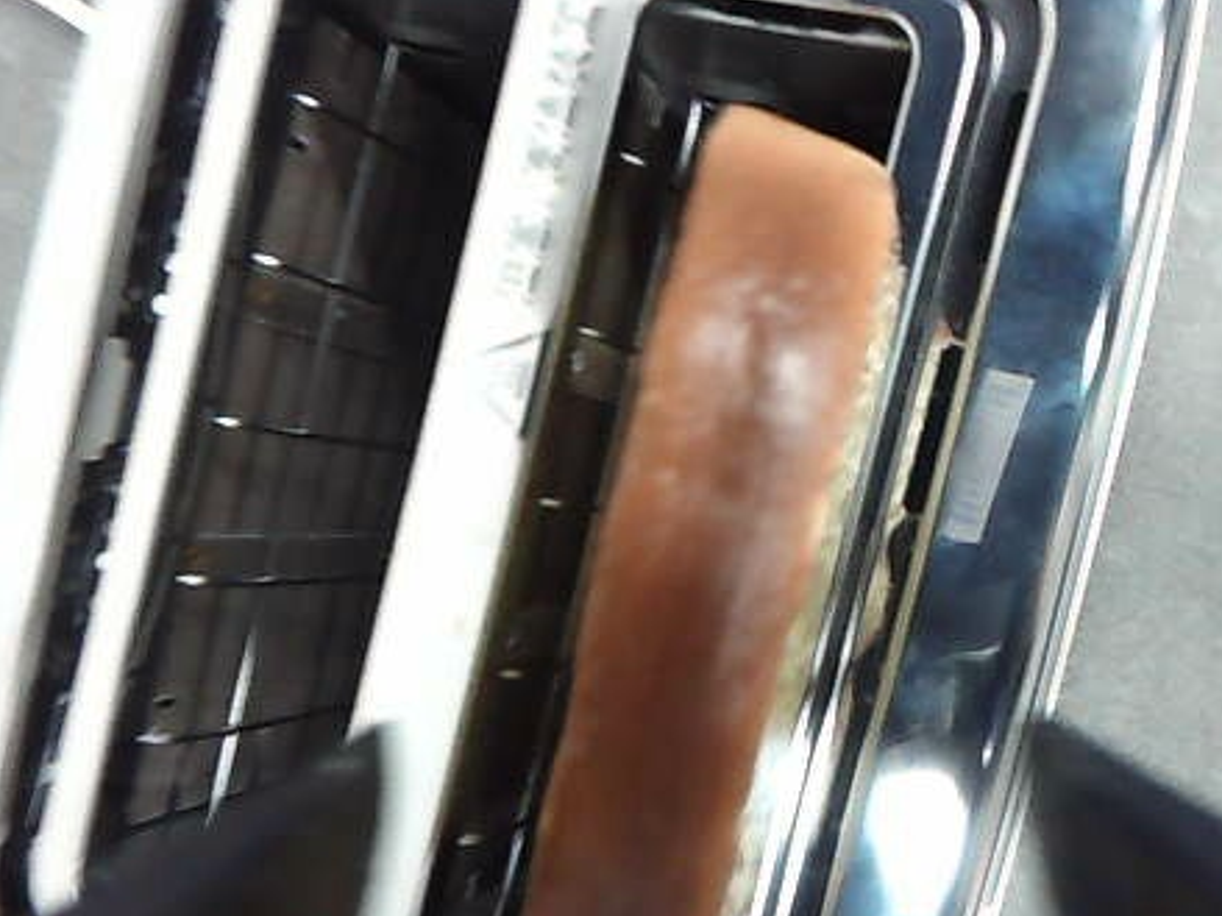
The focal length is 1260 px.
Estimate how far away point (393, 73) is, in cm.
21.4
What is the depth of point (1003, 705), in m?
0.150
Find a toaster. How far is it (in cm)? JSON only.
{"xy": [399, 84], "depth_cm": 21.5}
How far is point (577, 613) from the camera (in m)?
0.203
